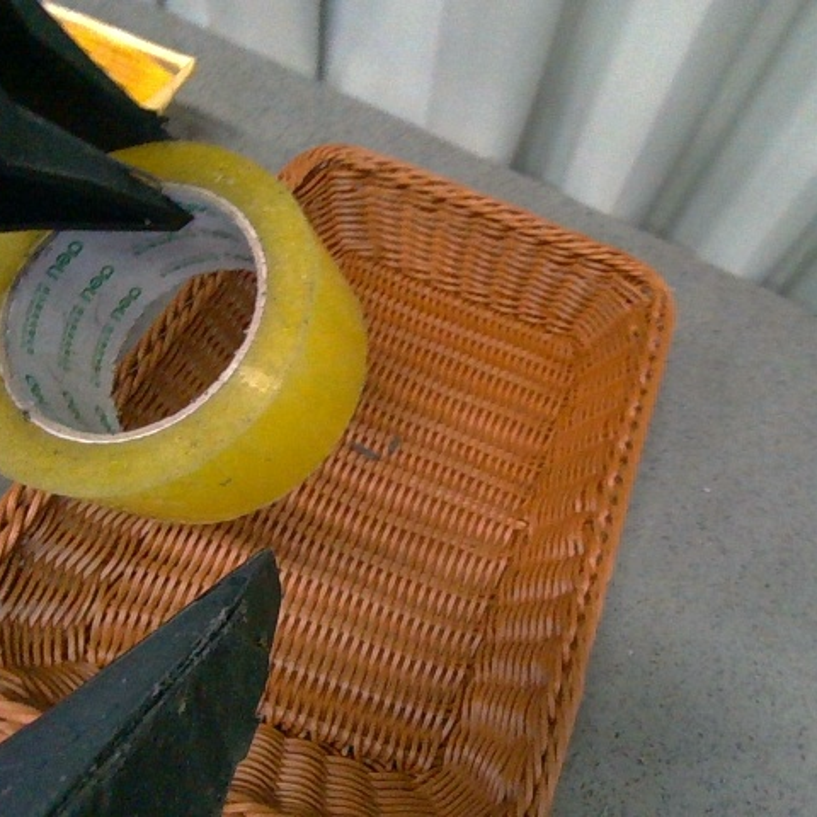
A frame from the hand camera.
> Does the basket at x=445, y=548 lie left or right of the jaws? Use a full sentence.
Relative to my fingers, the basket at x=445, y=548 is on my left.
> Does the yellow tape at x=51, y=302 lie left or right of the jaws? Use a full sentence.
Relative to my fingers, the yellow tape at x=51, y=302 is on my left.
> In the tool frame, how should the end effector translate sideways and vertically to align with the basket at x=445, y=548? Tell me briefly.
It's 3.4 cm to the left and 16.6 cm down.
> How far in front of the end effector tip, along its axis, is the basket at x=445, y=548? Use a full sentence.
The approach depth from the fingertips to the basket at x=445, y=548 is about 19.5 cm.
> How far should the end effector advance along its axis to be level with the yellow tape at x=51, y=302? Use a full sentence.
The fingertips would come level with the yellow tape at x=51, y=302 after a forward move of 12.2 cm.
